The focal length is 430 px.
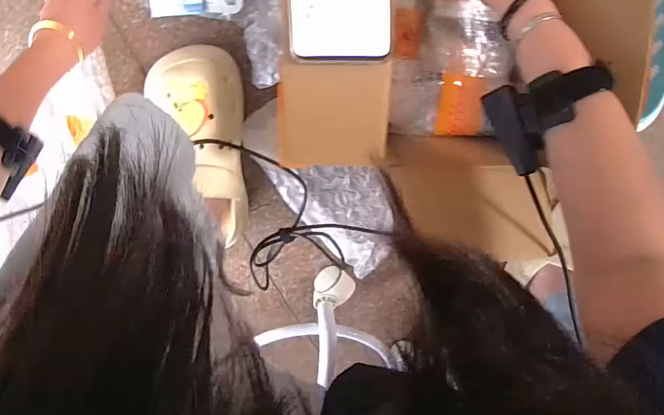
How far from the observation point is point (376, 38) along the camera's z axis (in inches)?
11.46

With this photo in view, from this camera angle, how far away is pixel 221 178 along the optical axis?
0.433 meters

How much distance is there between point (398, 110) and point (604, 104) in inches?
8.05

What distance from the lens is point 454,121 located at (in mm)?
414

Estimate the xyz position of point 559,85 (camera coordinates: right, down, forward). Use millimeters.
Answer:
(154, -78, 245)

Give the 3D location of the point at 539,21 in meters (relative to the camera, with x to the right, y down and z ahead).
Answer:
(0.151, -0.128, 0.254)

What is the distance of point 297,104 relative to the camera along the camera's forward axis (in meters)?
0.325

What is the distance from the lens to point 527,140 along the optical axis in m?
0.294

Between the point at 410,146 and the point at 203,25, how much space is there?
0.271m

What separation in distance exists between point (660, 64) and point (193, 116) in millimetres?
575

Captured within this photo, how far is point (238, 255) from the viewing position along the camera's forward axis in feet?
1.960

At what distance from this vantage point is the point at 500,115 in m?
0.307

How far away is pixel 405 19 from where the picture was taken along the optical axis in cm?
35.8

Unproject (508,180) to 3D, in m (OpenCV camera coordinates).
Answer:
(0.163, -0.024, 0.367)

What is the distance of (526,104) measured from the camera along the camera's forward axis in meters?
0.284
